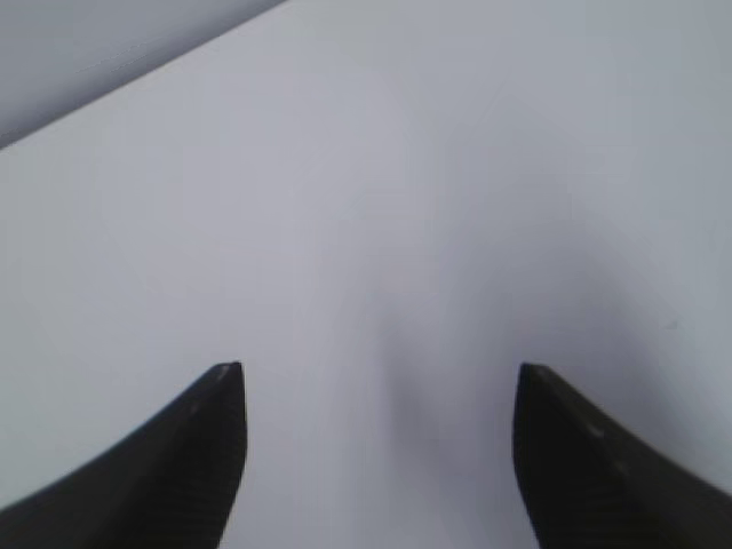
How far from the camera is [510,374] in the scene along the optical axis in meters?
0.26

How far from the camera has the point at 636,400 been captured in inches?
9.43

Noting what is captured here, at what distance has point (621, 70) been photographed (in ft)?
0.93

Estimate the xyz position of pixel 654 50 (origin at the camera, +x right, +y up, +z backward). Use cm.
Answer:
(14.2, 10.0, -27.8)

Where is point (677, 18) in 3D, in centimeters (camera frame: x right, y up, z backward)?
(15.3, 11.6, -27.9)

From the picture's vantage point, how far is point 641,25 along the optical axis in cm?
28.6

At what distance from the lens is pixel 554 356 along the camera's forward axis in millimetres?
256

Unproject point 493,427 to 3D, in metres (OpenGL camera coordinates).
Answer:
(0.058, -0.078, -0.257)

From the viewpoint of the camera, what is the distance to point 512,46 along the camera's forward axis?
12.41 inches

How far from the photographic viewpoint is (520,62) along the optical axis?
310 millimetres

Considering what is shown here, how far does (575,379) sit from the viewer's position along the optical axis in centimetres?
25.0

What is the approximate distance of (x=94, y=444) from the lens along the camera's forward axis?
34.7 centimetres
